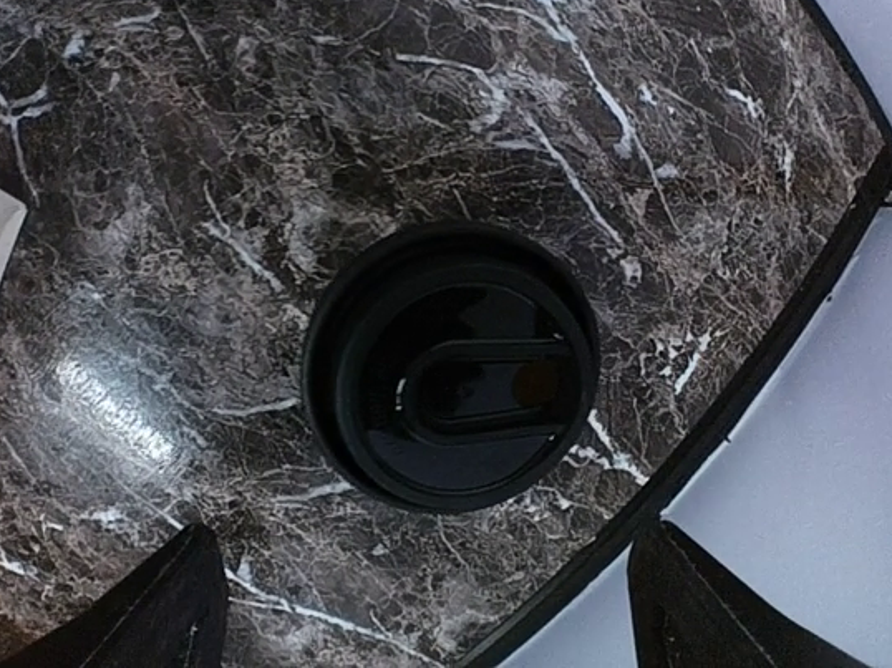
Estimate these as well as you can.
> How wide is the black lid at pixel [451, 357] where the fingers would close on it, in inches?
3.2
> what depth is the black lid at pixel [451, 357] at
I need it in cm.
14.5
